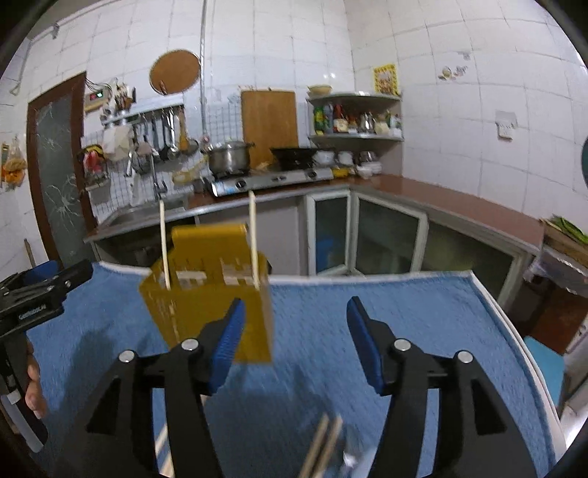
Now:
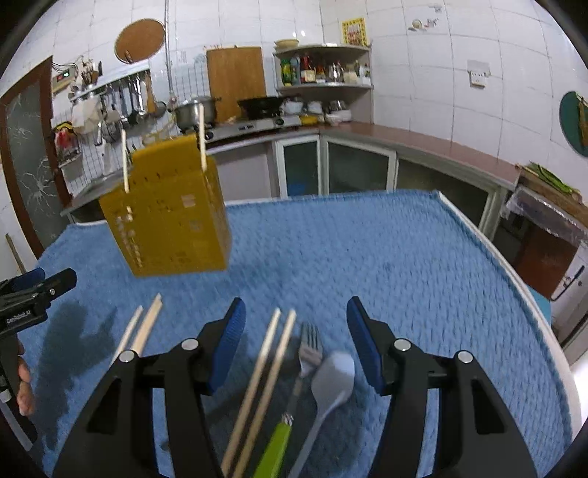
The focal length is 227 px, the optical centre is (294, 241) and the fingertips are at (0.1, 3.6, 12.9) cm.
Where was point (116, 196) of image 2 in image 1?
[157, 288]
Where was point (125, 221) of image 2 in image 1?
[166, 309]
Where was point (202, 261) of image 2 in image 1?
[248, 356]
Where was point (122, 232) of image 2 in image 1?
[162, 315]
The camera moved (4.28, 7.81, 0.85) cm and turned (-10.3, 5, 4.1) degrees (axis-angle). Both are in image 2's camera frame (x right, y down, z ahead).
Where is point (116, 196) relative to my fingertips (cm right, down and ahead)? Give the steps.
Match in image 1: (157, 288)
Lens distortion: too large to triangulate
Depth ≈ 20.1 cm
Right of the camera ≈ -20.9 cm
Down from the camera ≈ -5.3 cm
Offset = (right, down, depth) - fingertips = (-20.9, -5.3, 20.1) - (0.1, 3.6, 12.9) = (-21.0, -8.9, 7.2) cm
Would closing now pinch that exact spot? no
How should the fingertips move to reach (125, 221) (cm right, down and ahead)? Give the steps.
Match in image 1: (166, 309)
Lens distortion: too large to triangulate
Depth ≈ 22.1 cm
Right of the camera ≈ -20.8 cm
Down from the camera ≈ -2.4 cm
Offset = (right, down, depth) - fingertips = (-20.8, -2.4, 22.1) - (0.1, 3.6, 12.9) = (-20.9, -6.0, 9.2) cm
Would closing now pinch that exact spot? no
